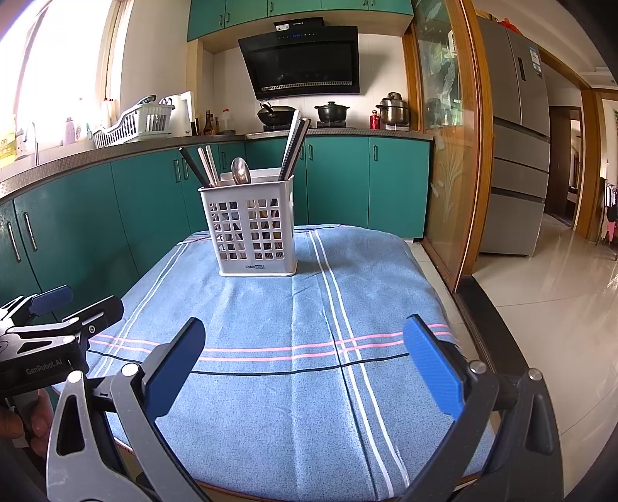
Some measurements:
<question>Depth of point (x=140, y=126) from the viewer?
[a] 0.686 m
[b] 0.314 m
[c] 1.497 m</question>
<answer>[a]</answer>
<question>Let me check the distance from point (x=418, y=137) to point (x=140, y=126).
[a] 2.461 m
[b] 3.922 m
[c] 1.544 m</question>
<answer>[c]</answer>
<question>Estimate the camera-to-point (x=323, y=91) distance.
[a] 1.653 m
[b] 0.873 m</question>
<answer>[a]</answer>
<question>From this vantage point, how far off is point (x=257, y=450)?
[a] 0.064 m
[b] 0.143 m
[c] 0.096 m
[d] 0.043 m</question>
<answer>[b]</answer>
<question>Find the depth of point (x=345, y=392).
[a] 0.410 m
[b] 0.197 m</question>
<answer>[b]</answer>
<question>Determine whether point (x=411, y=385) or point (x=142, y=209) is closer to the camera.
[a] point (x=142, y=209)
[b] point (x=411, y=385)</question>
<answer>[b]</answer>
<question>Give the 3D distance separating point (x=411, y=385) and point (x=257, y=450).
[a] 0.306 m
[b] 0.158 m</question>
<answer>[b]</answer>
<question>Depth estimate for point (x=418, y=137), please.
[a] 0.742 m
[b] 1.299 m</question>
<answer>[b]</answer>
